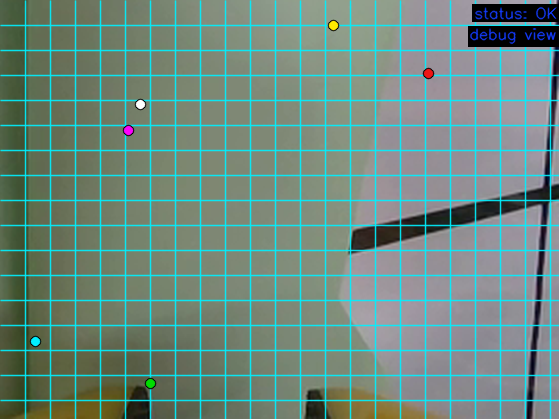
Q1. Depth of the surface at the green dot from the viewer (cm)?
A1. approx. 10.0 cm

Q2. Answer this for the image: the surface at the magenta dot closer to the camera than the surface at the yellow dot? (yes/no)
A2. yes

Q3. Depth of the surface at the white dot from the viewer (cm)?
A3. approx. 9.2 cm

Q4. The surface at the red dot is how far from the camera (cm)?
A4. approx. 14.6 cm

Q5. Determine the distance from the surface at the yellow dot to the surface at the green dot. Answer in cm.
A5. approx. 5.9 cm

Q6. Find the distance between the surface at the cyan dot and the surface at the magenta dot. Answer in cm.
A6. approx. 2.6 cm

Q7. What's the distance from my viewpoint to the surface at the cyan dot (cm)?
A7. approx. 8.7 cm

